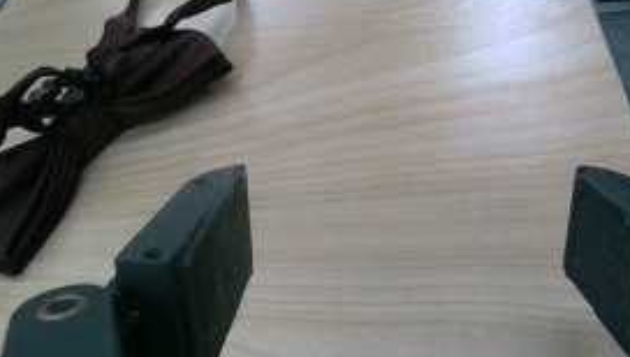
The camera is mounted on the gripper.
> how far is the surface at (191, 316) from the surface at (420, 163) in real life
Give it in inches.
about 4.0 inches
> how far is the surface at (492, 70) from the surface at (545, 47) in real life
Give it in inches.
about 0.9 inches
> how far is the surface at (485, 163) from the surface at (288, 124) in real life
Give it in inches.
about 2.9 inches
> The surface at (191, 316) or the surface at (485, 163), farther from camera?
the surface at (485, 163)
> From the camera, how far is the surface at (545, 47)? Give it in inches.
about 6.9 inches
